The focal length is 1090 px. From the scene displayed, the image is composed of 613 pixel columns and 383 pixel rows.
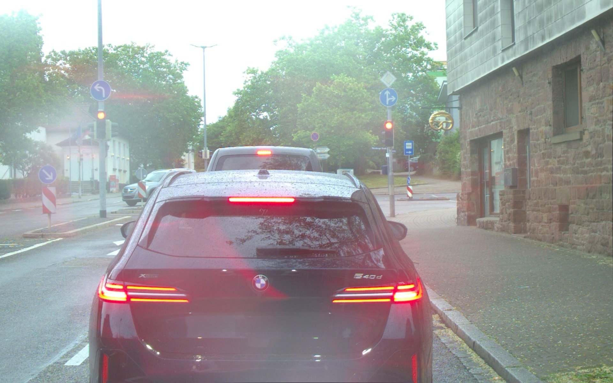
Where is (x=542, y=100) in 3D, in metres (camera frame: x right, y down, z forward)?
(4.42, -1.61, 20.33)

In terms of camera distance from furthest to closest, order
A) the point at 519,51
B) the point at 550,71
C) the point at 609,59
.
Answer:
the point at 519,51 > the point at 550,71 > the point at 609,59

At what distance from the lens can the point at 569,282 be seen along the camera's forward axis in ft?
44.1

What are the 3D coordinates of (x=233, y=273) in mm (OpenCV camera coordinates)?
(-347, 413, 5326)

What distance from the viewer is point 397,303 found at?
5.33 metres

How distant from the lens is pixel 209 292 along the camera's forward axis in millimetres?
5319

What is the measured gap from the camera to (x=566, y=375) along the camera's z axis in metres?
7.77

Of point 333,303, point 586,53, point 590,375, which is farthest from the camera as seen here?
point 586,53

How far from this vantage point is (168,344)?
527cm

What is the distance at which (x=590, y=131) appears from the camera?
18124mm

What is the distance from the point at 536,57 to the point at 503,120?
319 cm

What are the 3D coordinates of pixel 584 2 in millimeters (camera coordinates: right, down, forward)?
(4290, -2825, 16771)

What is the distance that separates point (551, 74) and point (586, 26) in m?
3.03

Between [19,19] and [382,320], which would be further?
[19,19]

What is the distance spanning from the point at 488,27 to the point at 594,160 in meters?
6.96

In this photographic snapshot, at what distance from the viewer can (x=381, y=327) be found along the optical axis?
17.6 feet

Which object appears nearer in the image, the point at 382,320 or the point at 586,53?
the point at 382,320

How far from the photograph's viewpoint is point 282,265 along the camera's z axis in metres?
5.32

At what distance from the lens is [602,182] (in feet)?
55.2

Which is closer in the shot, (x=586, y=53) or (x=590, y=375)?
(x=590, y=375)

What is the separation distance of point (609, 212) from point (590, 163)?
1.50m

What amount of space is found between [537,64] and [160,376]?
16.5 m

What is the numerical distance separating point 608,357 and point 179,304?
414cm
